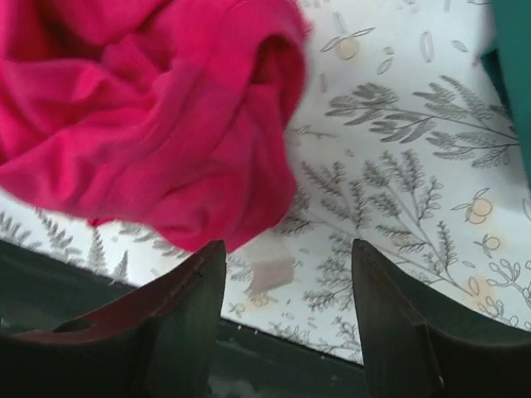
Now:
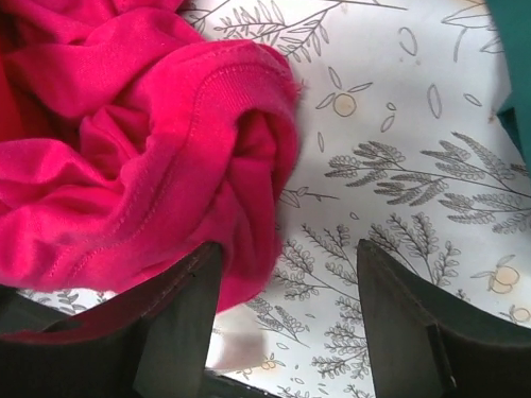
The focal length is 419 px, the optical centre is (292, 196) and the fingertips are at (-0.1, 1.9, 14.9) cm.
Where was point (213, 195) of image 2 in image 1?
[233, 117]
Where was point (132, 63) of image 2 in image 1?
out of view
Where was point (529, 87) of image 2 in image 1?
[510, 30]
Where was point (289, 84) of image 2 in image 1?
[301, 22]
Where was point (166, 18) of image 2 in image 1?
out of view
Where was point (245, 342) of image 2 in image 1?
[242, 277]
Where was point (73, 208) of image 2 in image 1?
[107, 125]
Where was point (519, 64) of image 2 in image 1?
[503, 10]
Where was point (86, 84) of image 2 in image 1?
[114, 11]
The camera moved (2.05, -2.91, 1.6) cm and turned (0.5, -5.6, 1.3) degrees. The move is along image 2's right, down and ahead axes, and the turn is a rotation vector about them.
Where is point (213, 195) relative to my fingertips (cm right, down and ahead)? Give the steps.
In image 1: (233, 117)
Lens distortion: small
With the camera's turn undone = (233, 117) rotated by (-0.5, 5.6, -1.3) degrees = (273, 122)
Disparity in y = 122 - 195 = -73 px
Pixels from centre = 122 - 196 = -74 px
Depth = (focal length * move down - pixels from centre * move ahead) / disparity = (419 * (-2.91) - (-74) * 1.6) / (-73) = (-1219.29 - (-118.4)) / (-73) = -1100.89 / (-73) = 15.1 cm
Right of the camera = (x - centre x) * depth / focal length = (213 - 292) * 15.1 / 419 = -2.8 cm
Down from the camera = (y - centre y) * depth / focal length = (195 - 196) * 15.1 / 419 = 0.0 cm
From the fingertips = (right, down, depth) - fingertips = (-2.8, 0.0, 15.1) - (-0.1, 1.9, 14.9) = (-2.7, -1.9, 0.2) cm
Between the fingers? no
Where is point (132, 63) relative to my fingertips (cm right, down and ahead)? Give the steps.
In image 1: out of view, so can't triangulate
Depth ~ 15.1 cm
Right of the camera = (x - centre x) * depth / focal length = (132 - 292) * 15.1 / 419 = -5.8 cm
Down from the camera = (y - centre y) * depth / focal length = (63 - 196) * 15.1 / 419 = -4.8 cm
From the fingertips = (right, down, depth) - fingertips = (-5.8, -4.8, 15.1) - (-0.1, 1.9, 14.9) = (-5.7, -6.7, 0.2) cm
Between the fingers? no
